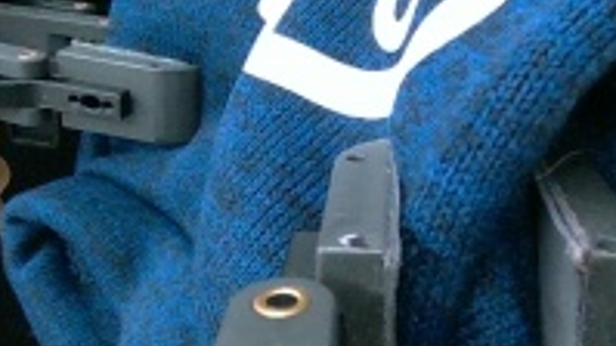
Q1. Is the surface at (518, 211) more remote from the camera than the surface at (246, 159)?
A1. no

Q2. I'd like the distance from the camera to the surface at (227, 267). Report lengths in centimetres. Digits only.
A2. 12.0

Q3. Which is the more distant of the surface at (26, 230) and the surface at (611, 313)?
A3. surface at (26, 230)

